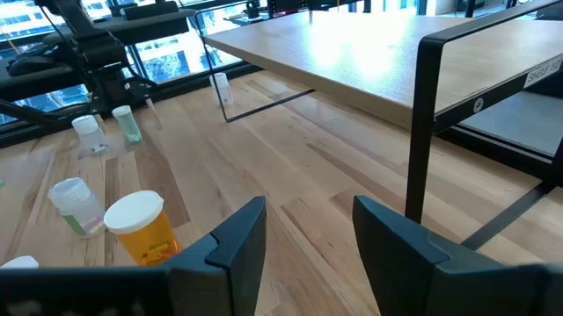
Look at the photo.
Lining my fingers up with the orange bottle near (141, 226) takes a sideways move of 12.5 centimetres left.
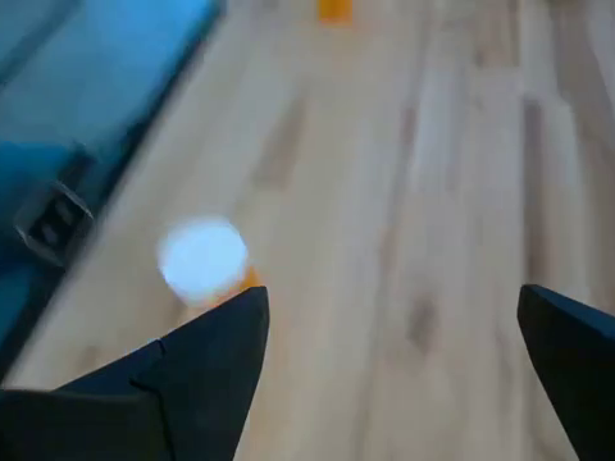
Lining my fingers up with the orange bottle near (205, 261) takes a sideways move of 9.4 centimetres left.
